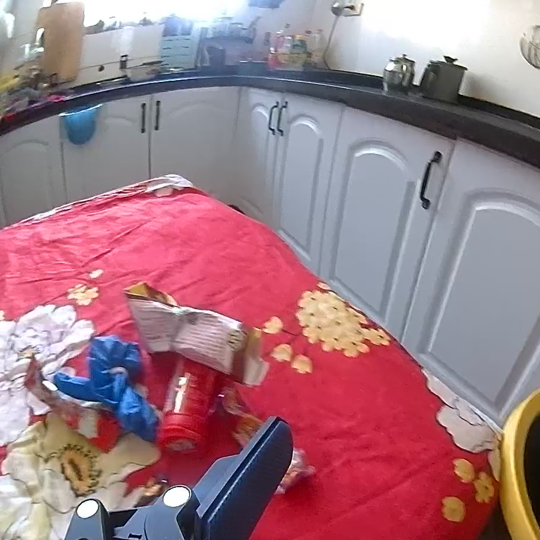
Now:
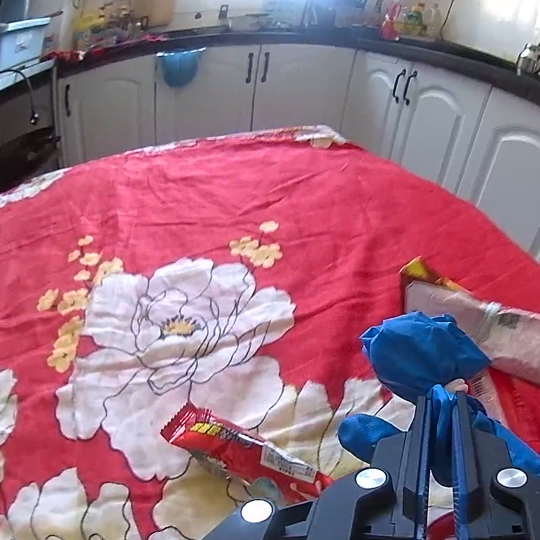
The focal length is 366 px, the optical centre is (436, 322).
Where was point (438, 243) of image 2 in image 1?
[213, 265]
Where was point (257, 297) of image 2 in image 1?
[74, 327]
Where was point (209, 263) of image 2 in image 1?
[52, 307]
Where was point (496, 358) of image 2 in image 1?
[182, 349]
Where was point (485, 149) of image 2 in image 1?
[344, 167]
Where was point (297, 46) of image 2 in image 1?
[185, 91]
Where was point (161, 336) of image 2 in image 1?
[18, 360]
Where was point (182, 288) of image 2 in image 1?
[34, 327]
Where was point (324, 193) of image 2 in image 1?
[144, 238]
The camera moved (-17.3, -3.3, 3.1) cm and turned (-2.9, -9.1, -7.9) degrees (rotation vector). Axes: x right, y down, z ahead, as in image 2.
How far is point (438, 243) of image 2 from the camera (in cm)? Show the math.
In image 1: (213, 265)
Lens distortion: too large to triangulate
Depth by eye ≈ 33.5 cm
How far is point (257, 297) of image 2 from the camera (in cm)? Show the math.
In image 1: (74, 327)
Lens distortion: too large to triangulate
Depth by eye ≈ 22.6 cm
